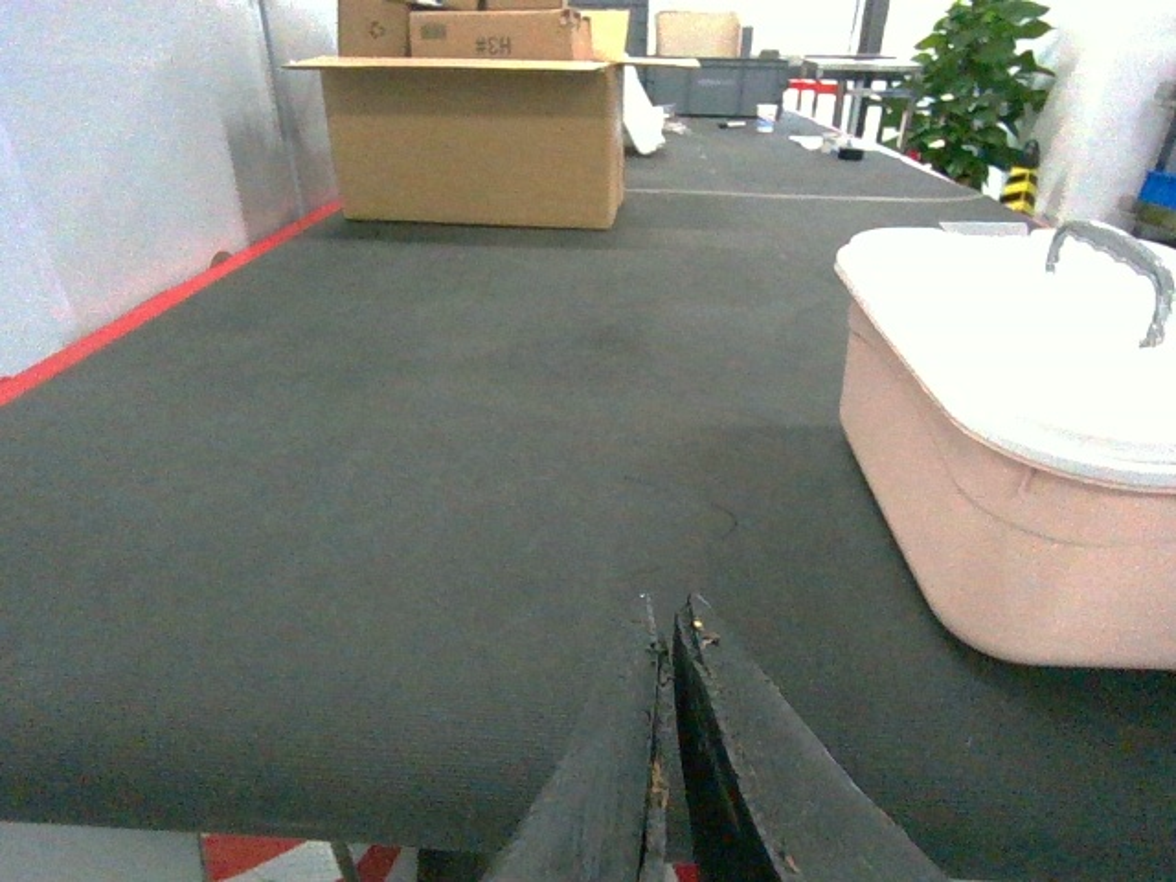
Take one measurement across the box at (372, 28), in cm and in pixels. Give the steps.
True size ≈ 11.1 cm
Opposite edges: (339, 28), (407, 28)
Apparent size = 407 − 339 = 68 px
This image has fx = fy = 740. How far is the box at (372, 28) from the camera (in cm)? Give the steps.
Depth = focal length × true size ÷ apparent size = 740 × 11.1 ÷ 68 = 120.8 cm
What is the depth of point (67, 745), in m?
0.359
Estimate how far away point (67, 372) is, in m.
0.710
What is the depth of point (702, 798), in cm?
7.8
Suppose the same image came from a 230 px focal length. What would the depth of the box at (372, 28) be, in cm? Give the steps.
Depth = focal length × true size ÷ apparent size = 230 × 11.1 ÷ 68 = 37.5 cm
